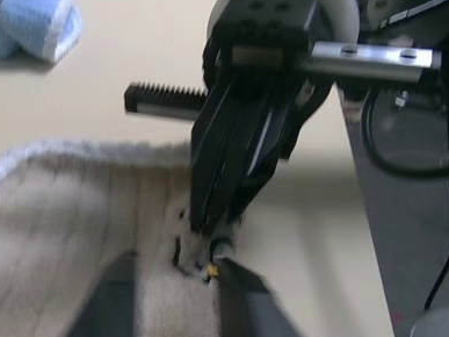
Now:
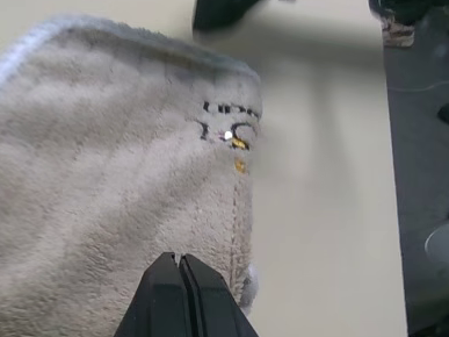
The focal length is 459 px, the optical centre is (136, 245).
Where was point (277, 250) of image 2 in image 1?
out of view
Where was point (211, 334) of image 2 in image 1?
on the gripper
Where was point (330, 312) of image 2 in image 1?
out of view
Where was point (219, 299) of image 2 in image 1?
on the gripper
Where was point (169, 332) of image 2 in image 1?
on the gripper
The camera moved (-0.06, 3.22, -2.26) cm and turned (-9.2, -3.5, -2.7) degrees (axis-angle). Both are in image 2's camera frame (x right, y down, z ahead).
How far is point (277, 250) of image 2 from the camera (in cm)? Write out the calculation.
Match in image 1: out of view, so can't triangulate
Estimated depth ≈ 21.0 cm
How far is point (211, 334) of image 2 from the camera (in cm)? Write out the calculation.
Match in image 1: it moves with the camera, so can't triangulate
Estimated depth ≈ 9.2 cm
